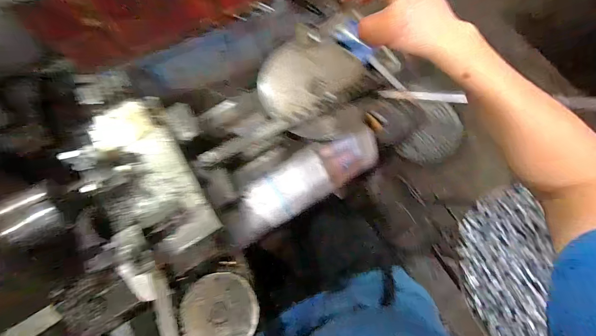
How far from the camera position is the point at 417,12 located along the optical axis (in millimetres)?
291

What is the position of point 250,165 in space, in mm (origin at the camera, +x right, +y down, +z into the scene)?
(-82, -5, 507)

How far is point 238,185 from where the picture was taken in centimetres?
49.1

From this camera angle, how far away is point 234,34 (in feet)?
1.879

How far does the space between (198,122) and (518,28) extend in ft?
5.283

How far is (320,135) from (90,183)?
374 millimetres

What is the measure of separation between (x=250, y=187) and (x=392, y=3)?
36.8 centimetres

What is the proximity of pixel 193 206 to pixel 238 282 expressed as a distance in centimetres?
12.2

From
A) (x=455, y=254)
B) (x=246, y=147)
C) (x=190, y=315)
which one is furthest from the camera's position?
(x=455, y=254)

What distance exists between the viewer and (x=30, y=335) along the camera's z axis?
53.6 centimetres

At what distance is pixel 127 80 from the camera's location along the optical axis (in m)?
0.484

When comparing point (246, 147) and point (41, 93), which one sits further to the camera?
point (41, 93)

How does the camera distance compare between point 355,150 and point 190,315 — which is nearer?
point 190,315

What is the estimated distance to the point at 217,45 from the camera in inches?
22.36

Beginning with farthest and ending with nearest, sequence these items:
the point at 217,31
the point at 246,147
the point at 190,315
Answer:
the point at 217,31 > the point at 246,147 > the point at 190,315

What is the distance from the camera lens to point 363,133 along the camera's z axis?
602mm

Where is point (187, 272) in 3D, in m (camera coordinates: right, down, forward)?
(-0.156, 0.147, 0.411)

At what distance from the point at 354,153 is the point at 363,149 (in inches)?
0.96

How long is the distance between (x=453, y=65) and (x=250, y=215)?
1.336 feet

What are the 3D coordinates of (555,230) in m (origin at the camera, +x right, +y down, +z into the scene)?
(0.260, 0.063, 0.296)

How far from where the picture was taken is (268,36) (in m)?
0.615

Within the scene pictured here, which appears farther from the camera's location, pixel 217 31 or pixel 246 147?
pixel 217 31

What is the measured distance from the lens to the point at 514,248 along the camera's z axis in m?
0.598
